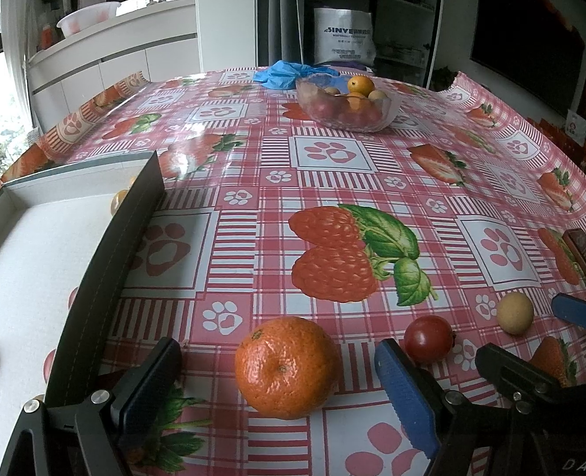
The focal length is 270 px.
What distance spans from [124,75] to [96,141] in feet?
4.124

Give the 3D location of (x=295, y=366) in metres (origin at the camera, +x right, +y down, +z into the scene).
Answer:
(0.001, 0.043, 0.084)

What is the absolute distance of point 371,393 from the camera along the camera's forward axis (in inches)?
4.05

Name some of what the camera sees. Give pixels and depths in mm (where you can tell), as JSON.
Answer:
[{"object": "large orange mandarin", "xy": [286, 367], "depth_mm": 84}, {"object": "red cherry tomato", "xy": [428, 339], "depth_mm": 103}, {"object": "tan round fruit", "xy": [514, 312]}, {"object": "white tray", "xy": [12, 275]}, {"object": "blue cloth", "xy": [292, 73], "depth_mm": 421}]

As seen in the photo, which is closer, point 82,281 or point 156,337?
point 82,281

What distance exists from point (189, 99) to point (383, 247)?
405mm

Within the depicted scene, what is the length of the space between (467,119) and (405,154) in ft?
1.120

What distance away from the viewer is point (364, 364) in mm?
113

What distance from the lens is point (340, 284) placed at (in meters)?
0.145

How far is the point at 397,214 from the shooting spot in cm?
19.1

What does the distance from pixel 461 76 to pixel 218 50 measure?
1036 millimetres

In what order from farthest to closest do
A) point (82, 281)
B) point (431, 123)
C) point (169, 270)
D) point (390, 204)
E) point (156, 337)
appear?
point (431, 123) > point (390, 204) > point (169, 270) > point (156, 337) > point (82, 281)

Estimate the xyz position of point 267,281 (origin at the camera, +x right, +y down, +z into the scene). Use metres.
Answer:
(-0.014, 0.023, 0.144)

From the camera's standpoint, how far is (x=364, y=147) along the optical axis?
0.265m

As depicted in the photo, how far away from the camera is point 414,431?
2.45 inches

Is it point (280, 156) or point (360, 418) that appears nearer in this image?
point (360, 418)

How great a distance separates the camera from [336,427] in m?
0.092

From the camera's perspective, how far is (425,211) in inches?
7.78
